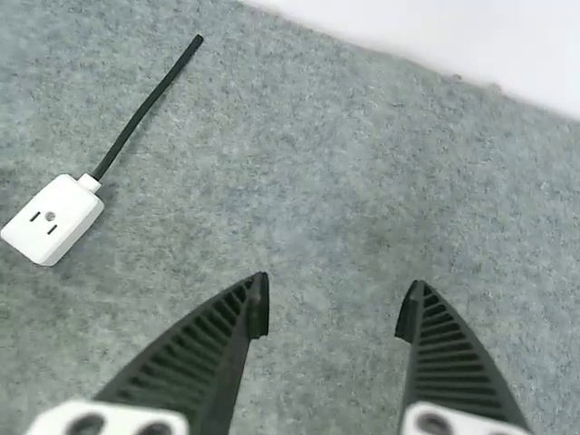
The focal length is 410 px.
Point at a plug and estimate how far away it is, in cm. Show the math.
Location: (63, 210)
Edges: (36, 196), (78, 238)
Size in the image = √((78 − 36)² + (238 − 196)²) = 59 px
Actual size ≈ 3.3 cm
Distance from the camera = focal length × actual size ÷ size in the image = 410 × 3.3 ÷ 59 = 22.9 cm
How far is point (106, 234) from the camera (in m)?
0.257
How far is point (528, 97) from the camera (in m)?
0.341
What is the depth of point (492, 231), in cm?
31.0
